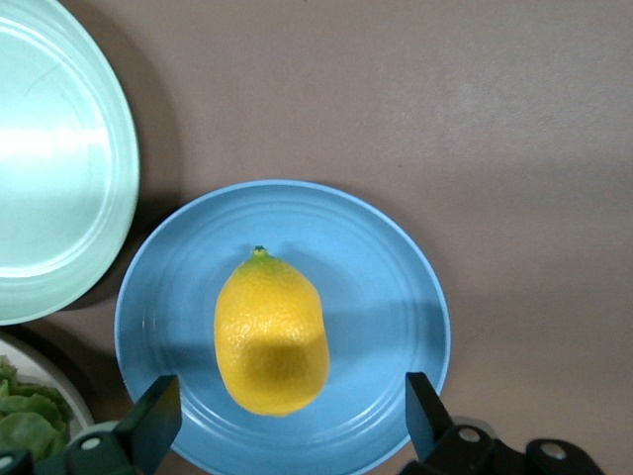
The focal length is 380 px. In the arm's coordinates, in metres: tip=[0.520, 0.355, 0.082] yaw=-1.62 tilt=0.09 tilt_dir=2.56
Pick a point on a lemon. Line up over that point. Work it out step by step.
Lemon: at (271, 341)
Spot straight below the gripper: (298, 354)
Offset right in the image ≈ -0.012 m
Offset up in the image ≈ 0.007 m
Image right, in the arm's axes = (cos(yaw), sin(yaw)) = (cos(-1.62), sin(-1.62)) = (-0.049, -0.999)
Image up, in the arm's axes = (-sin(yaw), cos(yaw)) = (0.999, -0.049)
Move = offset right * image right + offset up * image up = -0.012 * (-0.049, -0.999) + 0.007 * (0.999, -0.049) = (0.008, 0.012) m
New position = tip + move = (0.520, 0.355) + (0.008, 0.012) = (0.528, 0.367) m
Length of the move = sqrt(0.008^2 + 0.012^2) = 0.014 m
Lined up to begin with (within 0.02 m)? 0.014 < 0.02, so yes
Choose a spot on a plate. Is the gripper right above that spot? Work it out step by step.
Plate: at (386, 316)
Spot straight below the gripper: (298, 354)
Offset right in the image ≈ 0.050 m
Offset up in the image ≈ -0.002 m
Image right, in the arm's axes = (cos(yaw), sin(yaw)) = (cos(-1.62), sin(-1.62)) = (-0.049, -0.999)
Image up, in the arm's axes = (-sin(yaw), cos(yaw)) = (0.999, -0.049)
Move = offset right * image right + offset up * image up = 0.050 * (-0.049, -0.999) + (-0.002) * (0.999, -0.049) = (-0.004, -0.050) m
New position = tip + move = (0.520, 0.355) + (-0.004, -0.050) = (0.516, 0.305) m
Length of the move = sqrt((-0.004)^2 + (-0.050)^2) = 0.050 m
Lined up (within 0.02 m)? 0.050 >= 0.02, so no
